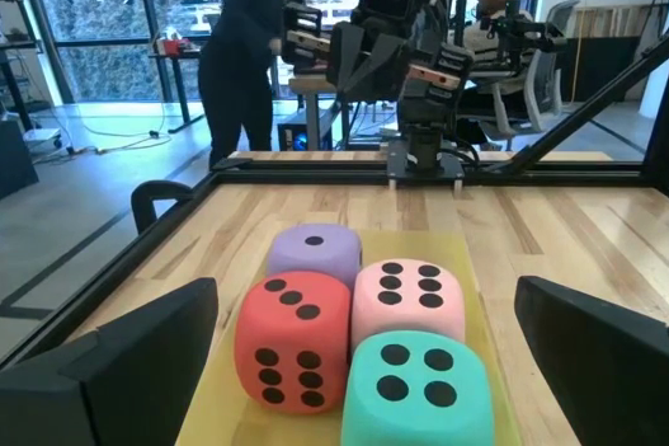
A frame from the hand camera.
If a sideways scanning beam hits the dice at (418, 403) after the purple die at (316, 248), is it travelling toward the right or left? right
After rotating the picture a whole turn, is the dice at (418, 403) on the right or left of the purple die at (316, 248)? right
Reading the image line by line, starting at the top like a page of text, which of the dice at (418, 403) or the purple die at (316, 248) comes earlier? the purple die
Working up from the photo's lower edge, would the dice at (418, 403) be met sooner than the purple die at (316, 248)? yes
